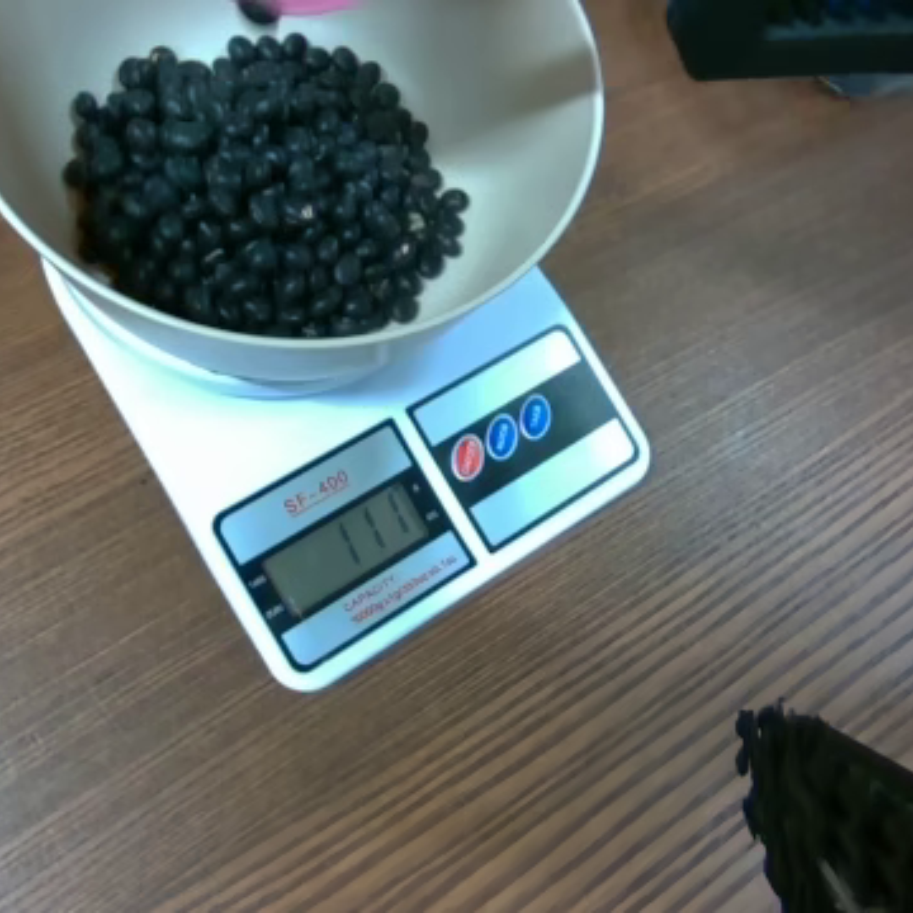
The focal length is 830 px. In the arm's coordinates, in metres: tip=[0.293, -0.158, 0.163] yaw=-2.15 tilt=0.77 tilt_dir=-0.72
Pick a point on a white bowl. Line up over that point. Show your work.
White bowl: pixel (549, 153)
Spot straight below the gripper: (308, 728)
Offset right in the image ≈ 0.059 m
Offset up in the image ≈ 0.157 m
Image right, in the arm's axes = (cos(yaw), sin(yaw)) = (cos(-2.15), sin(-2.15)) = (-0.547, -0.837)
Image up, in the arm's axes = (-sin(yaw), cos(yaw)) = (0.837, -0.547)
Move = offset right × image right + offset up × image up = 0.059 × (-0.547, -0.837) + 0.157 × (0.837, -0.547) = (0.099, -0.135) m
Goal = tip + move = (0.293, -0.158) + (0.099, -0.135) = (0.392, -0.293) m
Length of the move = √(0.099² + (-0.135)²) = 0.167 m
Lined up already (within 0.02 m)? 0.167 ≥ 0.02, so no
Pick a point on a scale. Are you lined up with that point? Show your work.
Scale: pixel (571, 343)
Spot straight below the gripper: (308, 728)
Offset right in the image ≈ 0.087 m
Offset up in the image ≈ 0.130 m
Image right, in the arm's axes = (cos(yaw), sin(yaw)) = (cos(-2.15), sin(-2.15)) = (-0.547, -0.837)
Image up, in the arm's axes = (-sin(yaw), cos(yaw)) = (0.837, -0.547)
Move = offset right × image right + offset up × image up = 0.087 × (-0.547, -0.837) + 0.130 × (0.837, -0.547) = (0.061, -0.144) m
Goal = tip + move = (0.293, -0.158) + (0.061, -0.144) = (0.354, -0.302) m
Length of the move = √(0.061² + (-0.144)²) = 0.156 m
Lined up (within 0.02 m)? 0.156 ≥ 0.02, so no
